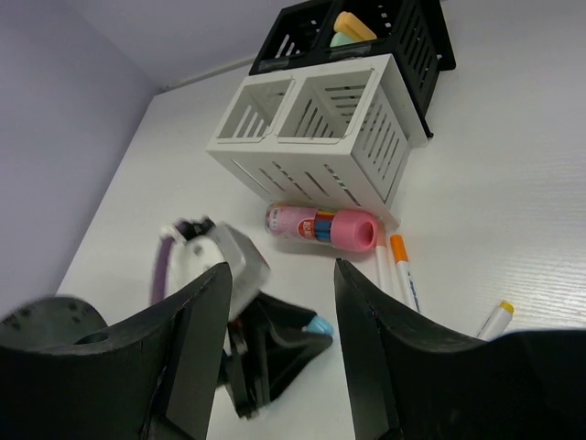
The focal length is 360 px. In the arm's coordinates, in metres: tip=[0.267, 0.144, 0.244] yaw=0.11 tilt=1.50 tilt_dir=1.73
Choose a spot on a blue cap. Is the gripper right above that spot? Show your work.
Blue cap: pixel (320, 323)
Where the gripper would land: (429, 372)
Offset right in the picture ≈ -0.081 m
Offset up in the picture ≈ 0.047 m
Picture right, in the arm's axes = (cos(yaw), sin(yaw)) = (cos(0.11), sin(0.11)) = (0.994, 0.110)
Picture up, in the arm's axes = (-sin(yaw), cos(yaw)) = (-0.110, 0.994)
Move = offset right × picture right + offset up × picture up = -0.081 × (0.994, 0.110) + 0.047 × (-0.110, 0.994) = (-0.086, 0.038) m
Goal = tip + move = (0.267, 0.144) + (-0.086, 0.038) = (0.181, 0.182) m
Distance to move = √((-0.086)² + 0.038²) = 0.094 m
Lined up (within 0.02 m)? 0.094 ≥ 0.02, so no
